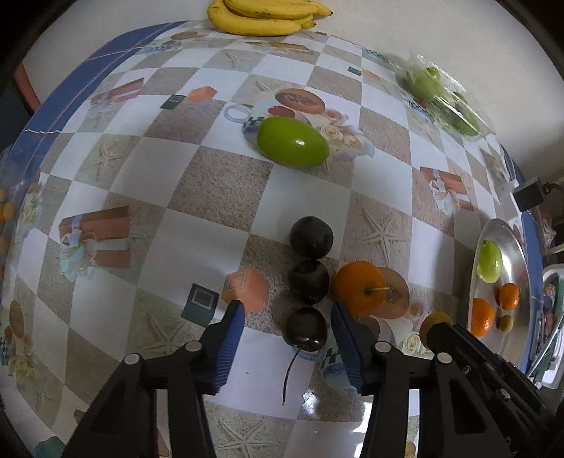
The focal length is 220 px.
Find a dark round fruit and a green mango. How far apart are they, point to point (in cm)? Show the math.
Dark round fruit: pixel (310, 234), depth ≈ 13.2 cm
Green mango: pixel (286, 140), depth ≈ 13.9 cm
Offset in the image plane ≈ 6.9 cm
Depth offset = 13.9 - 13.2 = 0.7 cm
Total distance = √(offset in the image plane² + depth offset²) = √(6.9² + 0.7²) = 6.9 cm
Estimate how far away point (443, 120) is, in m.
0.242
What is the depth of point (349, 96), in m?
0.203
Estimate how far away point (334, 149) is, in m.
0.179
